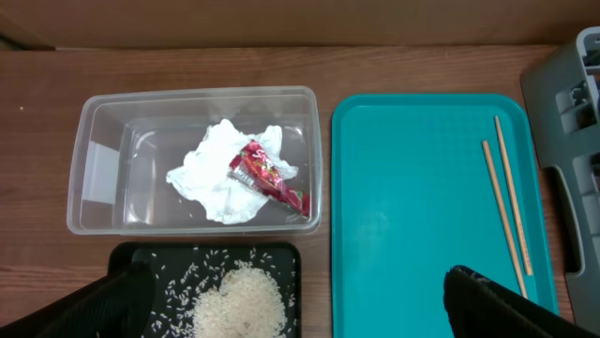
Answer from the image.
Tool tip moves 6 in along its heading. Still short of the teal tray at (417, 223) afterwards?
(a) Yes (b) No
a
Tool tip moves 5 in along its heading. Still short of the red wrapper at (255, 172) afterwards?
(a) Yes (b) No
a
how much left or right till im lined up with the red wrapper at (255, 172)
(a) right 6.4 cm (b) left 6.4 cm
b
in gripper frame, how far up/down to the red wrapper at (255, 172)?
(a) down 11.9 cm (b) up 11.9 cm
a
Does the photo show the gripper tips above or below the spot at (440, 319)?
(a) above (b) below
a
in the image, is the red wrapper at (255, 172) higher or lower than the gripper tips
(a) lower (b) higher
b
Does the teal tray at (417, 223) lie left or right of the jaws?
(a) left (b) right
b
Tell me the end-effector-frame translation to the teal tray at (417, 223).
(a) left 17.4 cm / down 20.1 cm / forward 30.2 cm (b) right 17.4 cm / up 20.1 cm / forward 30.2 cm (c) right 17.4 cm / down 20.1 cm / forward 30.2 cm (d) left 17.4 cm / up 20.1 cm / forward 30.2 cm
c
